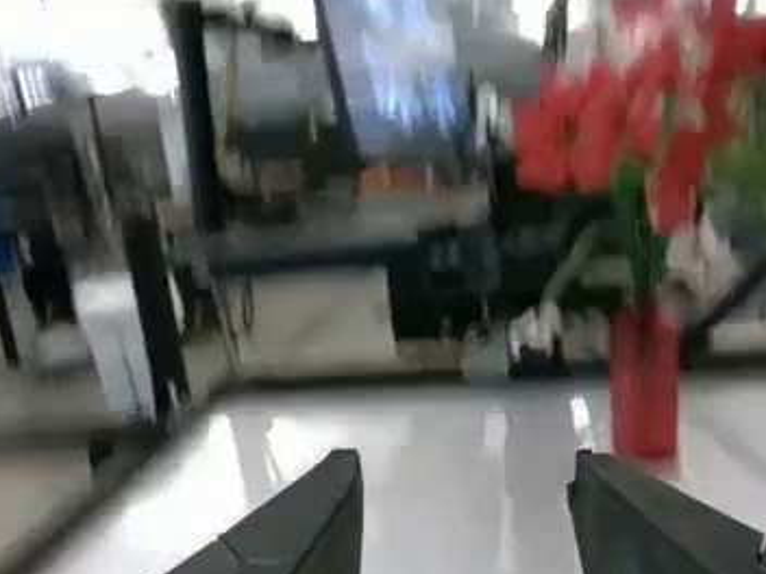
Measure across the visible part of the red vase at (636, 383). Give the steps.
Physical size: about 5.0 cm
Edges: (610, 383), (677, 383)
Size in the image = 677 - 610 = 67 px
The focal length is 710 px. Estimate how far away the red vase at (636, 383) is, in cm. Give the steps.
Depth = focal length * physical size / size in the image = 710 * 5.0 / 67 = 53.0 cm
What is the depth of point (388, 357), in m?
0.86
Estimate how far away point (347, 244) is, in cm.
105.9
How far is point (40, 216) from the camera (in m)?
4.30
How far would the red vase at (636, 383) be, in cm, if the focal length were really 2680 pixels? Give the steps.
Depth = focal length * physical size / size in the image = 2680 * 5.0 / 67 = 200.0 cm
